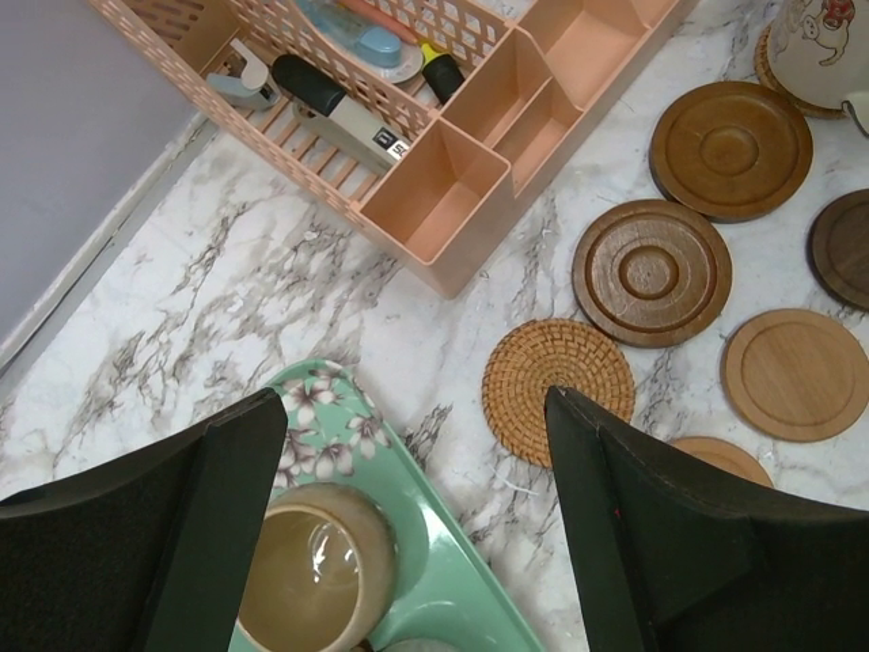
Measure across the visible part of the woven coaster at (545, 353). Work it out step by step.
Physical size ~ 10.5 cm
Edge pixels: (489, 423), (617, 348)
Size in the image = sqrt((617 - 489)**2 + (423 - 348)**2) = 148 px
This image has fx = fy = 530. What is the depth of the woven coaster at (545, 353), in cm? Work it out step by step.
Distance = focal length * physical size / size in the image = 530 * 10.5 / 148 = 37.6 cm
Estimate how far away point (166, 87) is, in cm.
46.7
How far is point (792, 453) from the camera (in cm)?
34.9
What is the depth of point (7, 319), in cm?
47.6
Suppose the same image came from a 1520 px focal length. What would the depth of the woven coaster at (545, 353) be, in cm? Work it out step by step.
Distance = focal length * physical size / size in the image = 1520 * 10.5 / 148 = 107.8 cm
